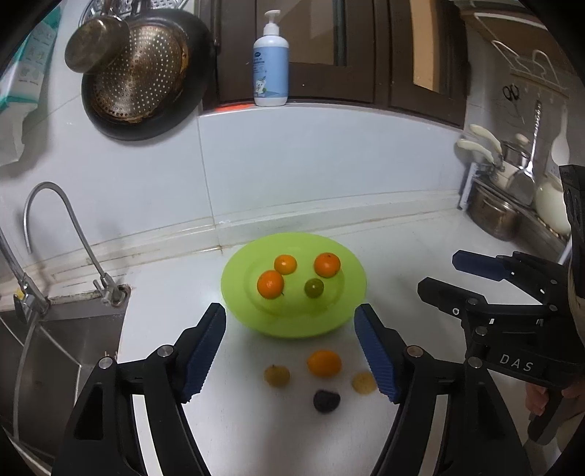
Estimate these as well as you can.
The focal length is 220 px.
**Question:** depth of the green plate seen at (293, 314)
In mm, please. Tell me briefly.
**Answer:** The camera sees the green plate seen at (293, 314) at a depth of 291 millimetres.

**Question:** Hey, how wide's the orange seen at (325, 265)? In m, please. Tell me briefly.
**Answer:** From the image, the width of the orange seen at (325, 265) is estimated at 0.041 metres.

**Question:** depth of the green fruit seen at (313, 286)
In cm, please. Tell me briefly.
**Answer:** The green fruit seen at (313, 286) sits 30.4 centimetres from the camera.

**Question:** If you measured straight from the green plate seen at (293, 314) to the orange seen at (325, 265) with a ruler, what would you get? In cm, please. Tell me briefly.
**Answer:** Straight-line distance, the green plate seen at (293, 314) to the orange seen at (325, 265): 9.0 centimetres.

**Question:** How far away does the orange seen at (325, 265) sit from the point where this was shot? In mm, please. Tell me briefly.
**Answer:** The camera is separated from the orange seen at (325, 265) by 332 millimetres.

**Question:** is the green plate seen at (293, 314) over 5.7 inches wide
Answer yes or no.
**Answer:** Yes

